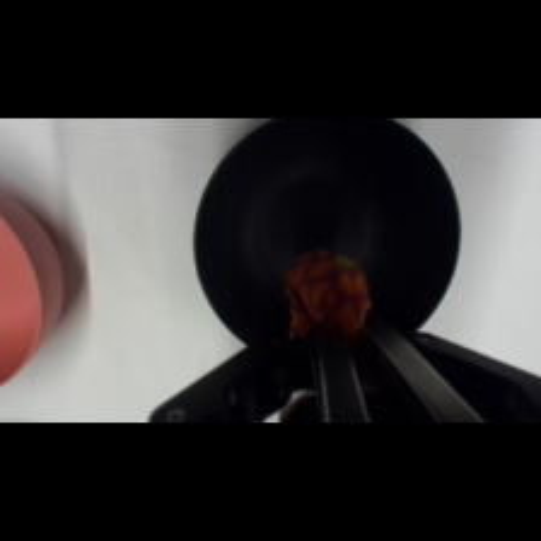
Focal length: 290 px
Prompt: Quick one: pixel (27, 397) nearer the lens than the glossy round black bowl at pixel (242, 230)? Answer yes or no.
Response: no

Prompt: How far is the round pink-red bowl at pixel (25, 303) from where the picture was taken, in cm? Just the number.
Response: 25.9

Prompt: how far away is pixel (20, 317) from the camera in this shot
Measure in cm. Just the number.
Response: 26.0

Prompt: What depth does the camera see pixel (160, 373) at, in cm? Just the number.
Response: 28.1

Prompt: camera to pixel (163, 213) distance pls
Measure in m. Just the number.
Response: 0.248

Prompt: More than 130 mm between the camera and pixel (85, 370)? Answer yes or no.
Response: yes

